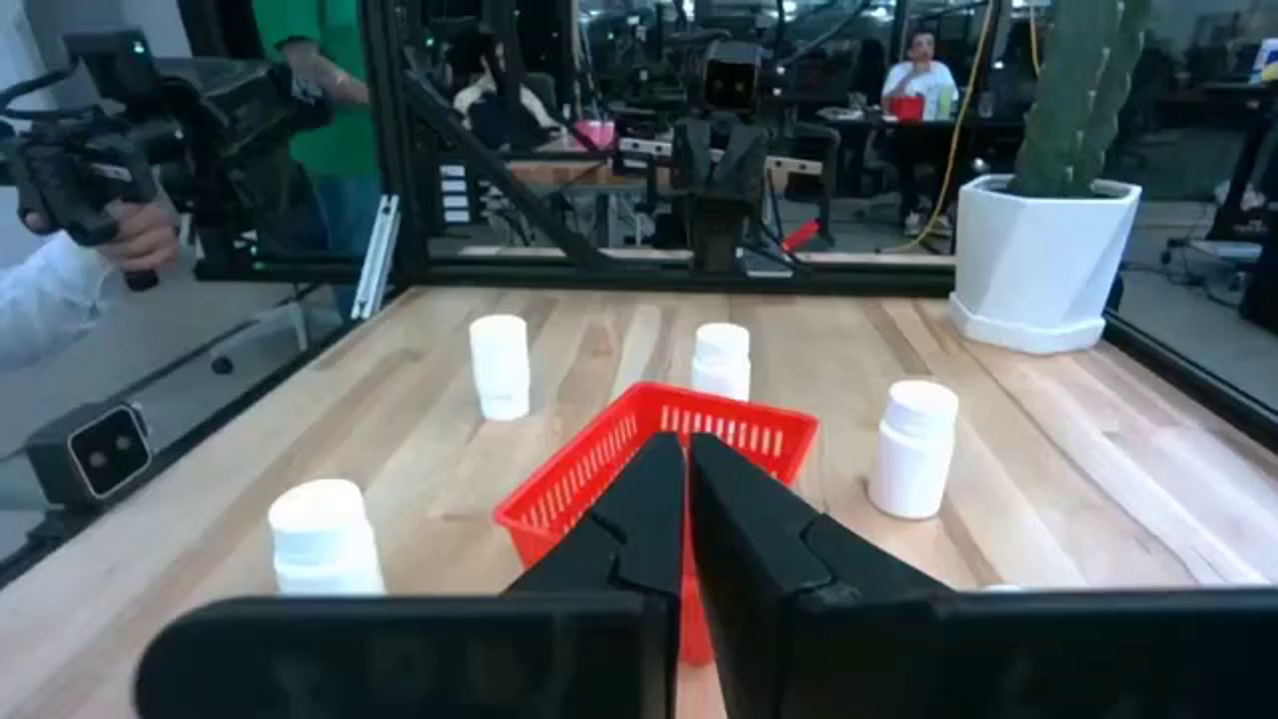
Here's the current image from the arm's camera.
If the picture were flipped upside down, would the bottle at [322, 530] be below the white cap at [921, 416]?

no

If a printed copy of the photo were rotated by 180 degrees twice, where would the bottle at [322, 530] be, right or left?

left

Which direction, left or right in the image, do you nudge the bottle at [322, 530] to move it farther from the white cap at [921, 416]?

left

